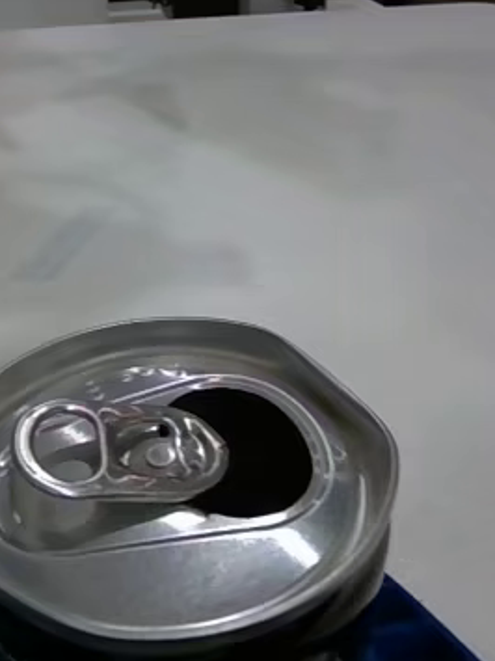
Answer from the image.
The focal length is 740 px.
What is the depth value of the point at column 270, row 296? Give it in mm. 309 mm
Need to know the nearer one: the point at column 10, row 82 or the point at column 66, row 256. The point at column 66, row 256
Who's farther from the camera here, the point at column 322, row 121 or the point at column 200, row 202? The point at column 322, row 121
